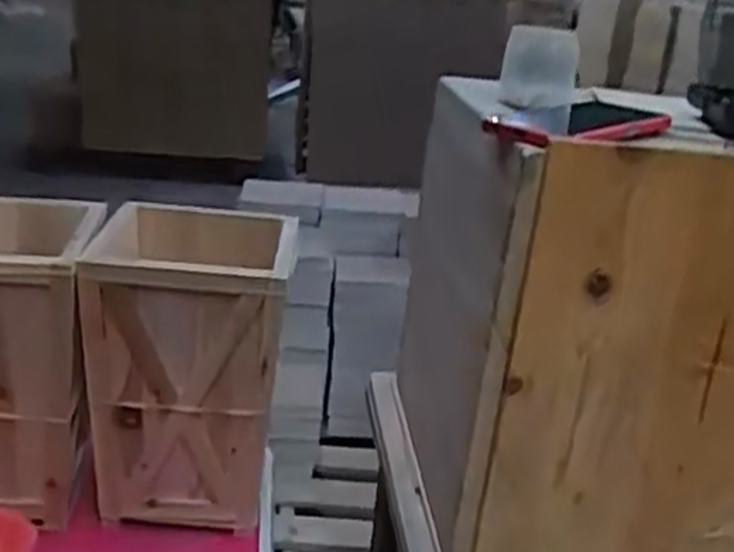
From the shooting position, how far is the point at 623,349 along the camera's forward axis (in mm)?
643

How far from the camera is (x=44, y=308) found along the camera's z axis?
988 mm

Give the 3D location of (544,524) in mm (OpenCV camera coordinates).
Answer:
(146, 204, 713)

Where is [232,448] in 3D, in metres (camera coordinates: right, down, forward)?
(-0.173, 0.221, 1.113)

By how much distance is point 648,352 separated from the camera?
64.7 centimetres

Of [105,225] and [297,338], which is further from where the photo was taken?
[297,338]

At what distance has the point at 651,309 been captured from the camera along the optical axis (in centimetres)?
62.9

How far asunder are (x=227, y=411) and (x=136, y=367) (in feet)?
0.412

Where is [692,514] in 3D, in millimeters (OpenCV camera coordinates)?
(272, 199, 725)

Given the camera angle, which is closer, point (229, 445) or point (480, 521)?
point (480, 521)

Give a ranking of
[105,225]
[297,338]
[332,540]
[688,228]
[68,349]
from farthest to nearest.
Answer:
[297,338] → [332,540] → [105,225] → [68,349] → [688,228]

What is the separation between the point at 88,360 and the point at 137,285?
11.4 centimetres

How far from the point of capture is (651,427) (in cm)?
68.5

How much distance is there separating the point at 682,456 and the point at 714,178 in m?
0.241

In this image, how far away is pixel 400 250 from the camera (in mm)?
2116

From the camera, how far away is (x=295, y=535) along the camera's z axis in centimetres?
168.1

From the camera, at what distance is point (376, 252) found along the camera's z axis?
7.061ft

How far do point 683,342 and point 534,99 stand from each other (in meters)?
0.249

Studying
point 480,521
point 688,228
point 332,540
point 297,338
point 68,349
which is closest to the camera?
point 688,228

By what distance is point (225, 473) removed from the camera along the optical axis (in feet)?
3.769

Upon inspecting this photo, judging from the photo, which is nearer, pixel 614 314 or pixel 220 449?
pixel 614 314

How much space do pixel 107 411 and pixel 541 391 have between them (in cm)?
64.3

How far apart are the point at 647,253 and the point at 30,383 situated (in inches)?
29.45
